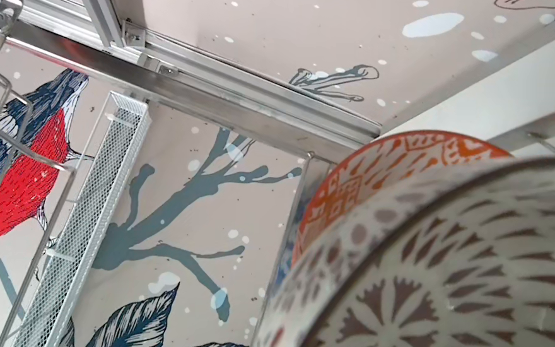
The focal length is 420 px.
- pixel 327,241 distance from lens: 8.0 cm
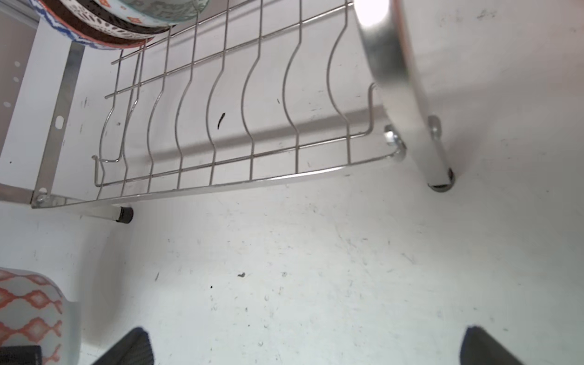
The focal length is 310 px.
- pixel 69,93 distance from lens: 29.7 cm
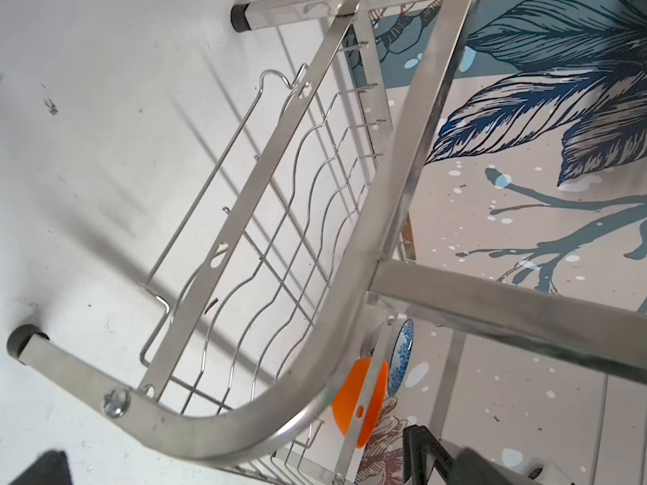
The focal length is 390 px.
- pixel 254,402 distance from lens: 10.2 cm
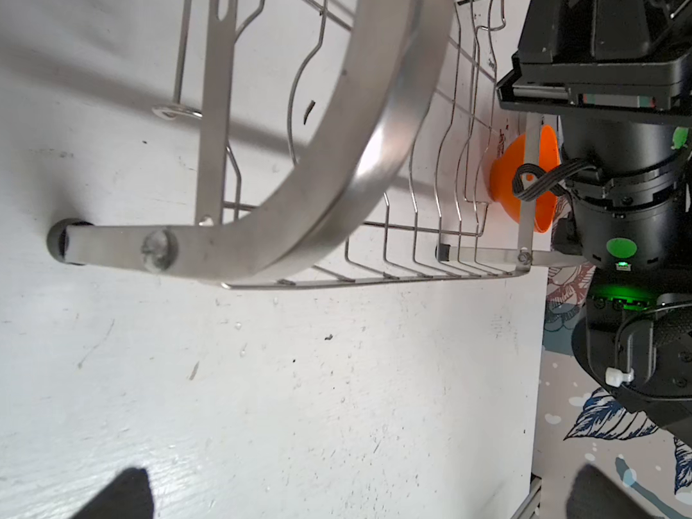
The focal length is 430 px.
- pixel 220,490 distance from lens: 23.3 cm
